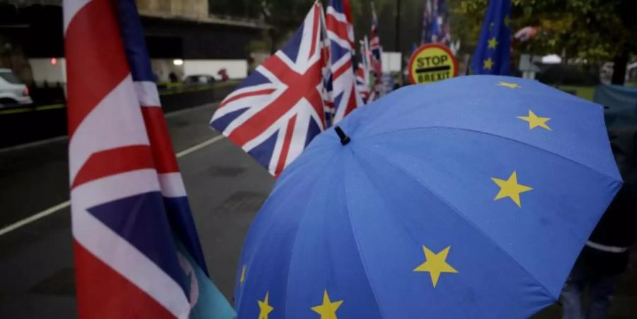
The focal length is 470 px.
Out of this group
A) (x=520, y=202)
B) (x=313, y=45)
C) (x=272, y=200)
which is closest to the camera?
(x=520, y=202)

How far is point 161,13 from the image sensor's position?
35.6 meters

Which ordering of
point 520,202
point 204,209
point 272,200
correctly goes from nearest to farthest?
1. point 520,202
2. point 272,200
3. point 204,209

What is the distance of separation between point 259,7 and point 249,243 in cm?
5776

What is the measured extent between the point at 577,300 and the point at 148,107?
3.52 metres

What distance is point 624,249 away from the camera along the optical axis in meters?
3.27

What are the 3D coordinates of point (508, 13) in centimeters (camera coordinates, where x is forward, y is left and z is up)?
(538, -217, 166)

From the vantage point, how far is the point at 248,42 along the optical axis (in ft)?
163

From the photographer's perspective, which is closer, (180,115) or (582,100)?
(582,100)

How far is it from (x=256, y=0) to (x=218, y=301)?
2149 inches

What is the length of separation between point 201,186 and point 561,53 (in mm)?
10225

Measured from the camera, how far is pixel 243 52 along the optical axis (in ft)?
158

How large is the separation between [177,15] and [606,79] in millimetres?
32728

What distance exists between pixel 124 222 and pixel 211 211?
7261 mm

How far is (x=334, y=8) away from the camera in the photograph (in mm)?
5277

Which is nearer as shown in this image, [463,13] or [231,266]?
[231,266]

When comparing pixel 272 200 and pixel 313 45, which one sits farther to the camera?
pixel 313 45

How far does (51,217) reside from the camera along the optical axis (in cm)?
849

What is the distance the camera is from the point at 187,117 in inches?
905

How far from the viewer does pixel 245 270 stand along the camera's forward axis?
2354mm

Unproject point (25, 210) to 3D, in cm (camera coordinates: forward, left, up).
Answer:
(887, 551, -97)

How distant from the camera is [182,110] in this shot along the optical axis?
2541cm

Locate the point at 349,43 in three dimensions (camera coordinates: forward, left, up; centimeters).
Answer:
(545, -36, 134)
